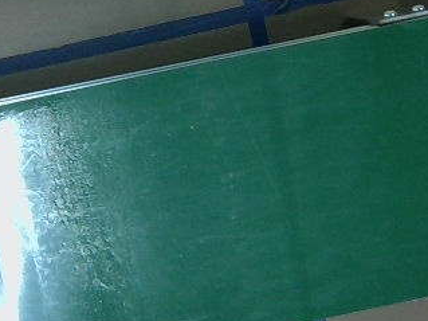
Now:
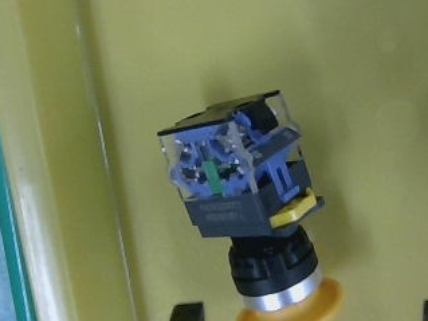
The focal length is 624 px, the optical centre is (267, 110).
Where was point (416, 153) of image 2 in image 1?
out of view
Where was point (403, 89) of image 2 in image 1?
out of view
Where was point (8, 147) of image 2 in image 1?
out of view
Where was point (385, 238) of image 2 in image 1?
out of view
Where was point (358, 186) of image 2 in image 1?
out of view
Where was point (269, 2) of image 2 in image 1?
out of view
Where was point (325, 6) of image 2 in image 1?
out of view
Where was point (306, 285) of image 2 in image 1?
out of view
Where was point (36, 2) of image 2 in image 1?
out of view
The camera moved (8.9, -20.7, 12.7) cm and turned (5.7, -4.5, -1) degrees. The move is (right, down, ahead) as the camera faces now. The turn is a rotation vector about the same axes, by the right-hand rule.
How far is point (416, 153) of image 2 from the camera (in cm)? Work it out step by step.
In image 1: out of view, so can't triangulate
Depth ~ 22.7 cm
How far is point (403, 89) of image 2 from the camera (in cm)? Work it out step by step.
In image 1: out of view, so can't triangulate
Depth ~ 22.4 cm
